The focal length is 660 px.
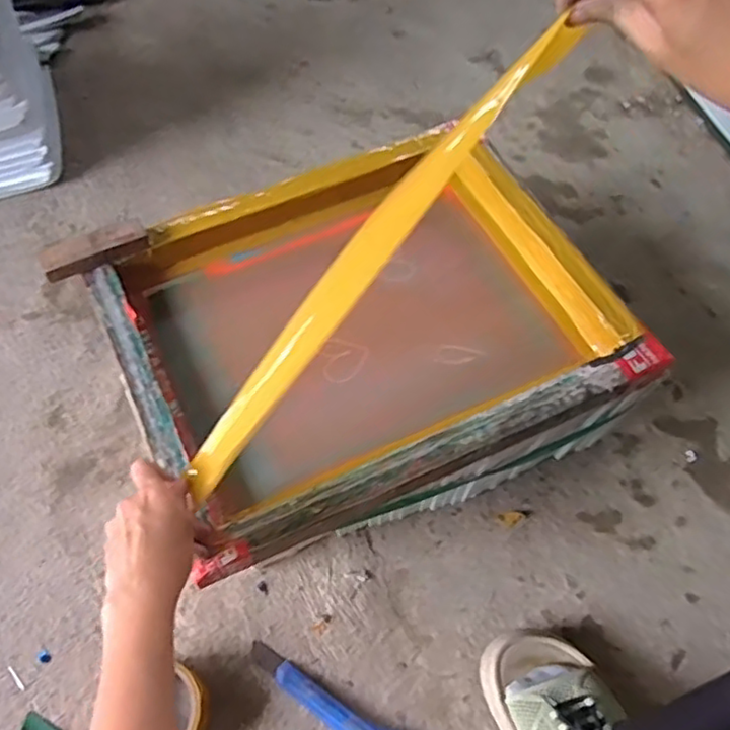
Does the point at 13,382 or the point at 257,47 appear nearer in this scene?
the point at 13,382

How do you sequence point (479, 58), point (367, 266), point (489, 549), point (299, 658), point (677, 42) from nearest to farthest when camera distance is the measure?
point (677, 42) → point (367, 266) → point (299, 658) → point (489, 549) → point (479, 58)

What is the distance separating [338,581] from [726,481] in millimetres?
432

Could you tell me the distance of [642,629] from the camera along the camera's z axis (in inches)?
26.00

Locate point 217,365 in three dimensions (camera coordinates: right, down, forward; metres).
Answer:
(-0.143, 0.001, 0.627)

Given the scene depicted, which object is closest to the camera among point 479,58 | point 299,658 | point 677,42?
point 677,42

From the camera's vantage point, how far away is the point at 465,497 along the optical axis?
0.711m

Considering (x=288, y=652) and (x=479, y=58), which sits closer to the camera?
(x=288, y=652)

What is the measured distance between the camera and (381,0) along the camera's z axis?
120.2cm

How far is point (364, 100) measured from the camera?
103.4 cm

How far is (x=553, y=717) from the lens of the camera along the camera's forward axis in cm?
55.3

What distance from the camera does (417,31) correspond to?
3.713ft

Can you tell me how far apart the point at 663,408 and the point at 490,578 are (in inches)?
11.51

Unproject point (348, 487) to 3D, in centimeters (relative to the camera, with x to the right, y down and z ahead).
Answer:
(-1.5, 10.0, 53.2)

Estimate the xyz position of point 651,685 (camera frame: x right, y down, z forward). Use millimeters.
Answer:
(269, 306, 636)

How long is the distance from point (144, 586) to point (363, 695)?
1.055ft

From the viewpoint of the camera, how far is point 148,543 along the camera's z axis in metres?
0.403

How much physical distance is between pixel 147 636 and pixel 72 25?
3.673 ft

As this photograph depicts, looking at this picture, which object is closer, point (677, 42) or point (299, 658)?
point (677, 42)

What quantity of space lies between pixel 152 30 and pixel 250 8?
174mm

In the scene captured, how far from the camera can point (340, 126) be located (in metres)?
1.006

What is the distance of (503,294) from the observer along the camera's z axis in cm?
68.3

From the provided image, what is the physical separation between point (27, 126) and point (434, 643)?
2.604 feet
